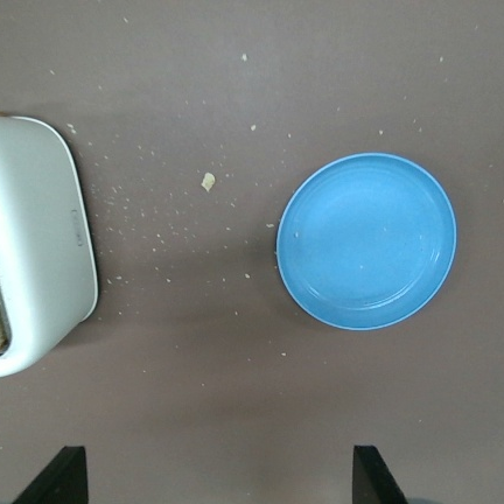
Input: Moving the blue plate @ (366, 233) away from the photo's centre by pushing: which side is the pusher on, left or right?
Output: Left.
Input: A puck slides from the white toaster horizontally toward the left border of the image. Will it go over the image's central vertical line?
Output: No.
